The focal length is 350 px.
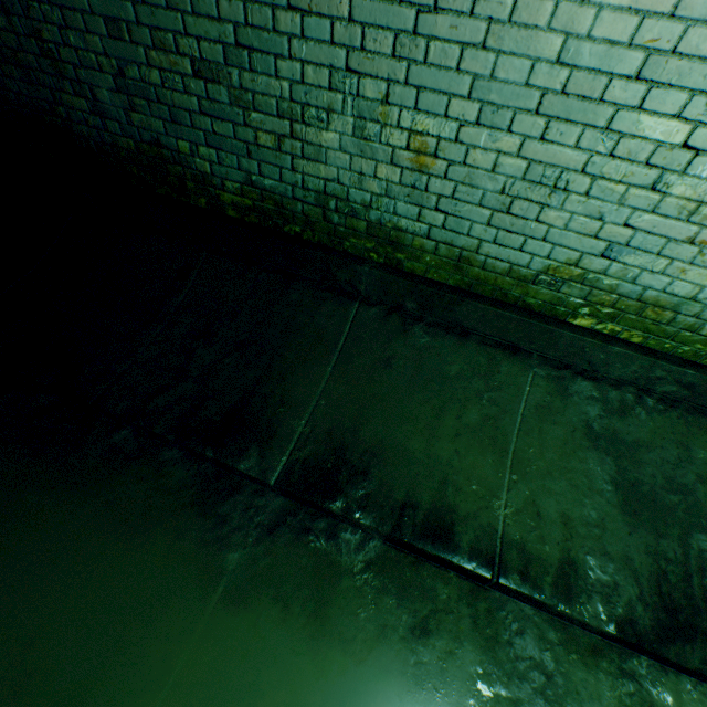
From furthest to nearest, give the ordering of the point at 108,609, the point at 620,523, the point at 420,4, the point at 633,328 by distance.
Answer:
the point at 633,328 → the point at 620,523 → the point at 108,609 → the point at 420,4

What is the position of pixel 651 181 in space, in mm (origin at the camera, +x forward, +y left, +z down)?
(1645, -1385, -799)

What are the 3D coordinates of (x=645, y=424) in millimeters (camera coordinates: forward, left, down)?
(2191, -1811, 442)

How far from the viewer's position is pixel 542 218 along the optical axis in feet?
6.28

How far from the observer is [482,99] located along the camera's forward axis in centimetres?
166

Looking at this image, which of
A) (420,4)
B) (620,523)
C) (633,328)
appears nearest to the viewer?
(420,4)

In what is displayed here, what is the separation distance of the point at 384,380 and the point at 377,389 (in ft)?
0.26

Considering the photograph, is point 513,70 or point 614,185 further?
point 614,185

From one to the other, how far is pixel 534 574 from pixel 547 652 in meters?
0.33

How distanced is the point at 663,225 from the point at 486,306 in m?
0.92

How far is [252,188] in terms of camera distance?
243 centimetres

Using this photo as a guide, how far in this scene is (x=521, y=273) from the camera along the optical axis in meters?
2.17

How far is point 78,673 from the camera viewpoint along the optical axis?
1.49 metres

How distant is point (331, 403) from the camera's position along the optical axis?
2295 mm

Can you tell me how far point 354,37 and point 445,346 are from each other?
1.74 meters

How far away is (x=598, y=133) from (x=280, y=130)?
5.42 ft

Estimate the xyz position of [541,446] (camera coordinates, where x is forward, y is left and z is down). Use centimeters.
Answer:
(219, -117, 58)

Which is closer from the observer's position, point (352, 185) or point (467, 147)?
point (467, 147)

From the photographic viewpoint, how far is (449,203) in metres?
2.04

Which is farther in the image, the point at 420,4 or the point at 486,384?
the point at 486,384

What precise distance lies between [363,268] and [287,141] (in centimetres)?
89

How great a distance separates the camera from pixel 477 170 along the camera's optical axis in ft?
6.13

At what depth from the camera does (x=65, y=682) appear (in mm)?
1466
